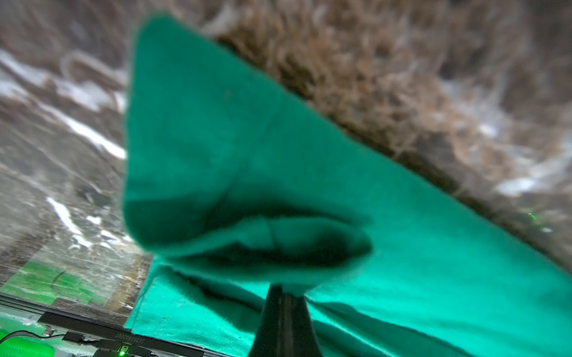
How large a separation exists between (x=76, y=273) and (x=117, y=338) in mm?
183

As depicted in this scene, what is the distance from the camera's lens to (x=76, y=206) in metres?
0.082

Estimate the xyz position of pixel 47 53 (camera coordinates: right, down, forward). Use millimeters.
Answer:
(-52, -26, 44)

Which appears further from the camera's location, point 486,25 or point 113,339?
point 113,339

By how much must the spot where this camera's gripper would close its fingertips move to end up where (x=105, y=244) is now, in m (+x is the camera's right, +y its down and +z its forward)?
(-0.092, -0.019, 0.008)

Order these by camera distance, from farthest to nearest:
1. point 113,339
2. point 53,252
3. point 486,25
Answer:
point 113,339 > point 53,252 > point 486,25

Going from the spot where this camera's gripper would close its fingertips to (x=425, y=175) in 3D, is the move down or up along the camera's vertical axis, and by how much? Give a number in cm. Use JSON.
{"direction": "up", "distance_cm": 5.1}

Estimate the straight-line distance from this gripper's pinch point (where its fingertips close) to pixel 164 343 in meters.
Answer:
0.285

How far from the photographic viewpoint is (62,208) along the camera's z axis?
85 mm

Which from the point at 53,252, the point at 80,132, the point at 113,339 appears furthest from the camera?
the point at 113,339

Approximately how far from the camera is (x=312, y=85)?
4.1cm

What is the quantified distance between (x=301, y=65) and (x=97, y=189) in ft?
0.274

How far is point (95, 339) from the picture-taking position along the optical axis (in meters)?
0.243

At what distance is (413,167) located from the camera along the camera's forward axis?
0.051m

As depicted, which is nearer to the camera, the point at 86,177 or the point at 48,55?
the point at 48,55

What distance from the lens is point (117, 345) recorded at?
0.830 ft

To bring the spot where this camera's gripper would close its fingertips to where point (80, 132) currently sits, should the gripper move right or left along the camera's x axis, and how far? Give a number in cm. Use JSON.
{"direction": "left", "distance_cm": 5.8}

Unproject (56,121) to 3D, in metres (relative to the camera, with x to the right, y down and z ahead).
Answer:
(-0.063, -0.015, 0.055)

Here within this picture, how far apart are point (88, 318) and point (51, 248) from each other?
201 mm

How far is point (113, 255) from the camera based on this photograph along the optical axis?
0.363ft

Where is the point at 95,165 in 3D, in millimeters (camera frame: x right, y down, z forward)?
(-61, -4, 65)

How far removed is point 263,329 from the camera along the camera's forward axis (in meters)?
0.066

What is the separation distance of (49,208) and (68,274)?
0.306 ft

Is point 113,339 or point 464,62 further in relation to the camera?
point 113,339

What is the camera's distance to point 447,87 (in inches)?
1.53

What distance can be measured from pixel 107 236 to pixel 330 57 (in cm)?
11.9

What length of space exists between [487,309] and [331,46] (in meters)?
0.114
